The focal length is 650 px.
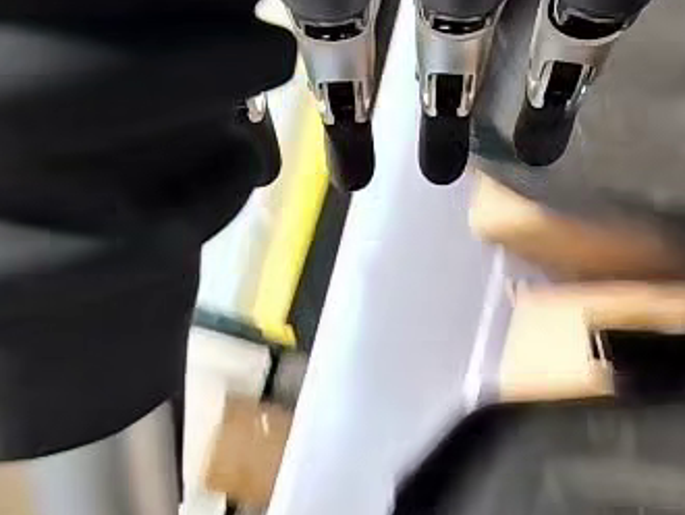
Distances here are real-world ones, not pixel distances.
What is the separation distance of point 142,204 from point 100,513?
0.037 meters

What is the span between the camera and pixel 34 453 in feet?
0.236

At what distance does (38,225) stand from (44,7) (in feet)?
0.060

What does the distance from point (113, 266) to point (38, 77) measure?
0.018m

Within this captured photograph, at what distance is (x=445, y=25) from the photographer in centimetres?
12.7

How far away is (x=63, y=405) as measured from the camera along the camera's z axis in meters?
0.070

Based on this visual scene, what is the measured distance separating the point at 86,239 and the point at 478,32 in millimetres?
94

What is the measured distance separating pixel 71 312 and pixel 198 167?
0.060 ft

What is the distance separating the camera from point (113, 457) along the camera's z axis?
75 millimetres

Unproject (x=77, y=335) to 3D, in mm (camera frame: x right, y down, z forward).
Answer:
(-25, 8, 67)

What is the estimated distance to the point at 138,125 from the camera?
0.060 m

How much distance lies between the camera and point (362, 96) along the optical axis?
5.79 inches

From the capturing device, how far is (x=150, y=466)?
3.16 inches

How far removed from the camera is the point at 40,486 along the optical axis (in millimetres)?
74

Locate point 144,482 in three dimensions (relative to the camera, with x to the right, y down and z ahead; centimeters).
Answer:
(-2.3, 2.7, 8.0)

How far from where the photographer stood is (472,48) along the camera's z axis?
133 mm

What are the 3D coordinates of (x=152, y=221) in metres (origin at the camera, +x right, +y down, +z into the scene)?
(-0.018, -0.003, 0.065)
